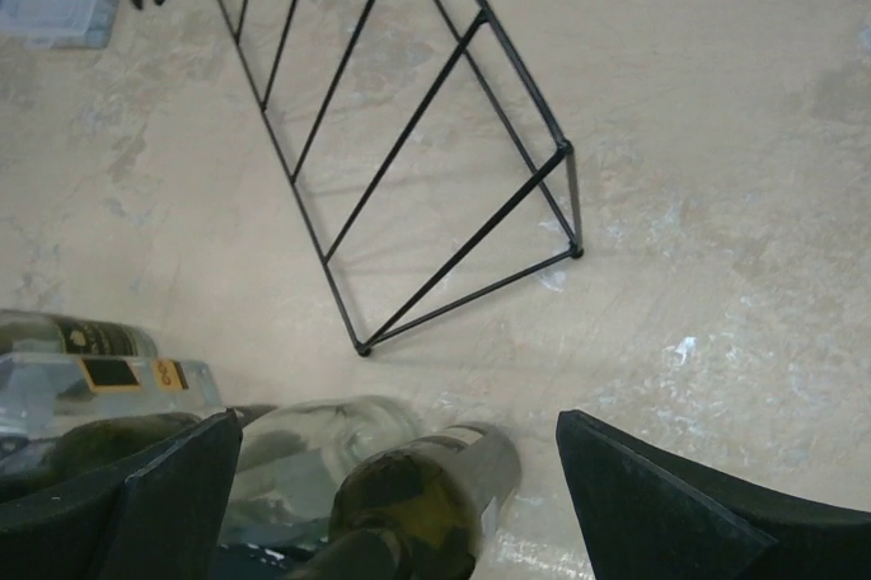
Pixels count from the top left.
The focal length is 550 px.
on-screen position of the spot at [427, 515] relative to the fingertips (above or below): Below.
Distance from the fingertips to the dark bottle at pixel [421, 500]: 11.9 centimetres.
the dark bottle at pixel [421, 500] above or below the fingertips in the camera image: Below.
